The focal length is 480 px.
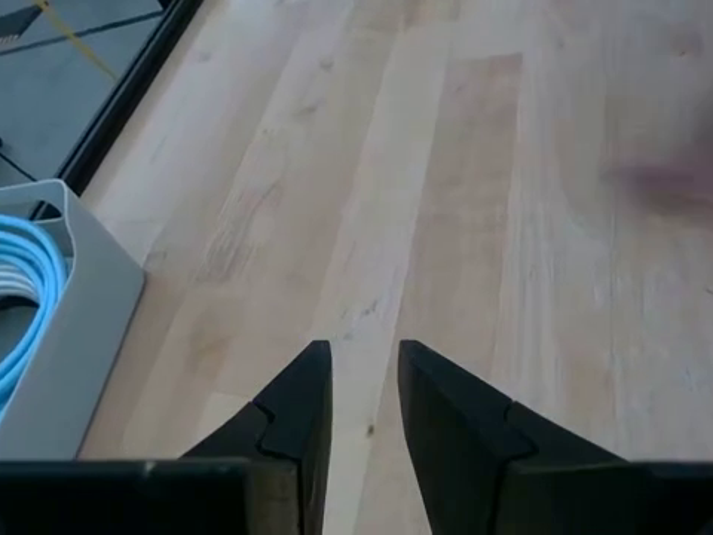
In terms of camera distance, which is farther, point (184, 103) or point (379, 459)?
point (184, 103)

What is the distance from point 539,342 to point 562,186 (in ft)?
0.30

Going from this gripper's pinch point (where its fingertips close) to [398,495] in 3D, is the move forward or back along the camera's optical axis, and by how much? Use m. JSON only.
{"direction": "forward", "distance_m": 0.090}

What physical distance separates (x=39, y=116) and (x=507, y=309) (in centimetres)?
320.4

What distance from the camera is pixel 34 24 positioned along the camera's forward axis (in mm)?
3569

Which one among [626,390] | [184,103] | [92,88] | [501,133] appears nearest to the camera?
[626,390]

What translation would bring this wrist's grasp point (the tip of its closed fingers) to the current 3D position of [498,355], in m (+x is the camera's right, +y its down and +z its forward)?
(0.062, 0.019, 0.111)

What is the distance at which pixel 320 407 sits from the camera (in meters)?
0.07

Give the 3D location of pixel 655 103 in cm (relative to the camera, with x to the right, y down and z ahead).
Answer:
(16.0, -8.8, 27.2)

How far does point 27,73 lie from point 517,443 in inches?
155.69

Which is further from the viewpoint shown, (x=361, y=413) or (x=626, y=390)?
(x=361, y=413)

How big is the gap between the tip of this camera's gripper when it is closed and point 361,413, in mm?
123

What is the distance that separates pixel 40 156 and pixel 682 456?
2.88 meters

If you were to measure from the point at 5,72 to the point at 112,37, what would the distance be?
0.94m

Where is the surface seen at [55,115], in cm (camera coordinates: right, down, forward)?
(-170.2, -86.3, 258.2)

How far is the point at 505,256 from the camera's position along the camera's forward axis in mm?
247

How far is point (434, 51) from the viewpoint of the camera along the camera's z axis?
35.8cm

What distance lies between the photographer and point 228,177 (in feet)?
1.15

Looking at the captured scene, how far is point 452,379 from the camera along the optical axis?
85 millimetres

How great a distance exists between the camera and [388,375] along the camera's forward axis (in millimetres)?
230

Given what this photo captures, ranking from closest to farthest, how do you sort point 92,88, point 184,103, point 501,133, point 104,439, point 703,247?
point 703,247, point 104,439, point 501,133, point 184,103, point 92,88

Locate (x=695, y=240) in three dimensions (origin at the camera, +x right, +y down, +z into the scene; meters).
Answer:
(0.149, -0.012, 0.224)

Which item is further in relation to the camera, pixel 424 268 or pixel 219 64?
pixel 219 64

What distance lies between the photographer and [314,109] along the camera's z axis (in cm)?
36.4

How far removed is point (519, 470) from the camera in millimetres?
57

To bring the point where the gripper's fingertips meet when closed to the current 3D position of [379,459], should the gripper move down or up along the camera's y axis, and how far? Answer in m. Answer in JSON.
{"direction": "down", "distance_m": 0.063}

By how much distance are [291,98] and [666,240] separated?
27.3 centimetres
